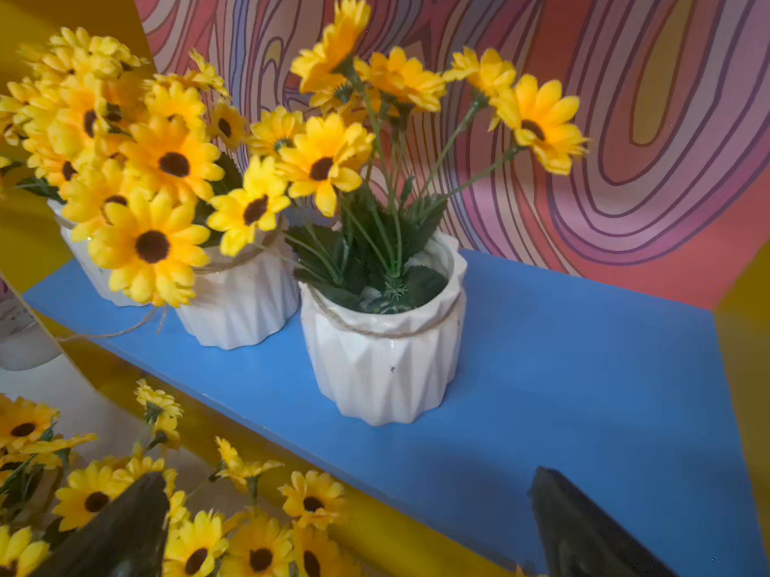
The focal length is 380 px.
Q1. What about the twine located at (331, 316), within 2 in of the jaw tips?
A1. No.

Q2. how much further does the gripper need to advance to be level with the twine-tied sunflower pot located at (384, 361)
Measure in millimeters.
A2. 88 mm.

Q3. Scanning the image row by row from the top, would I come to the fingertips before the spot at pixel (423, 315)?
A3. No.

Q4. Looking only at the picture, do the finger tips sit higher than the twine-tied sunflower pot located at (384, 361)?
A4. No.

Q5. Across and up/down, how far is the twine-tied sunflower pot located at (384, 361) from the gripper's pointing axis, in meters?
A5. Right: 0.014 m, then down: 0.032 m.

